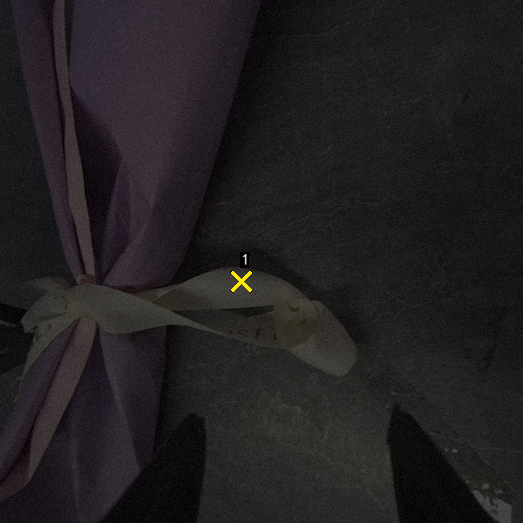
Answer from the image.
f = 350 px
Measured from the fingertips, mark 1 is ten centimetres away.
